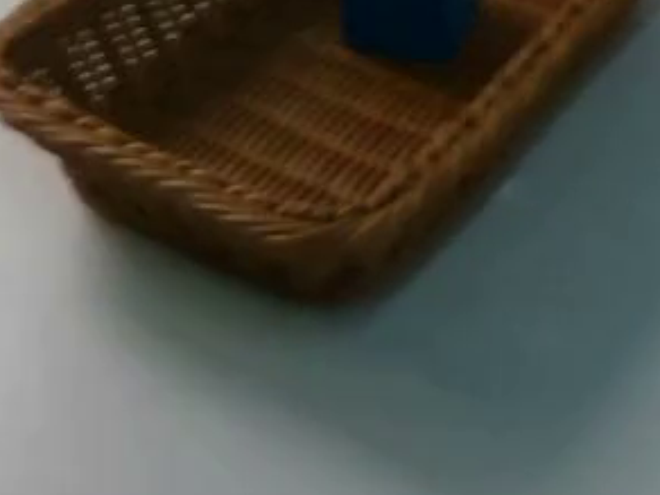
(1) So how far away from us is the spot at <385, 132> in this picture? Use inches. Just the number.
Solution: 22.8
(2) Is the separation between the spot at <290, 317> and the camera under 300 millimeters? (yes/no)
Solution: no
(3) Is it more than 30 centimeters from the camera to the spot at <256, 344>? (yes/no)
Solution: yes
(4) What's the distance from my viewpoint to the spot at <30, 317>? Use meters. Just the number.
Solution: 0.529
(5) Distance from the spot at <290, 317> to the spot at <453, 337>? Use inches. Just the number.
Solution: 2.5
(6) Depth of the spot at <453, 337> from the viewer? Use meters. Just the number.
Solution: 0.507
